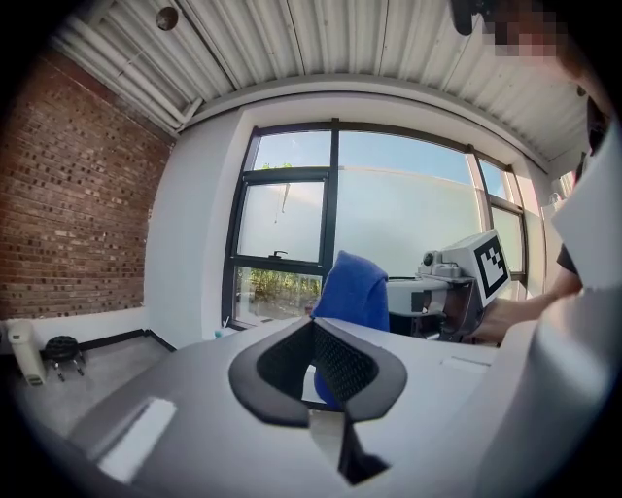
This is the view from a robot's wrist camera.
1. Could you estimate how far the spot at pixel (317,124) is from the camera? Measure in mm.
1321 mm.
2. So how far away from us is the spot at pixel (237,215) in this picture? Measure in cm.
131.6 cm.
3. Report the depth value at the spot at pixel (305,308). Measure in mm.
1214 mm.
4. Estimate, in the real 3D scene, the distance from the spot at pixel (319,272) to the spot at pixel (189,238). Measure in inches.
45.6 in.
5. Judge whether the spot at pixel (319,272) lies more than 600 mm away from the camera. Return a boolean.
True
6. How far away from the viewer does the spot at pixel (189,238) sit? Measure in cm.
106.9 cm.
